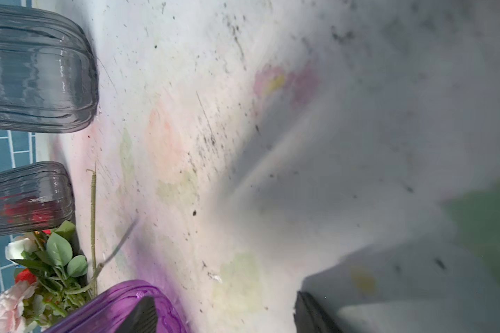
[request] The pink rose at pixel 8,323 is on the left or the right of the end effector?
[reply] Left
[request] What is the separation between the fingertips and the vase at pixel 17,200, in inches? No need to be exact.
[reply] 15 inches
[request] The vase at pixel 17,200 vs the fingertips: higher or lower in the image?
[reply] Higher
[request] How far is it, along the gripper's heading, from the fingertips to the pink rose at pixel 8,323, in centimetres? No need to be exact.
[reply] 16 centimetres
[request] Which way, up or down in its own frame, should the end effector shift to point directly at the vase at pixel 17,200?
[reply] Down
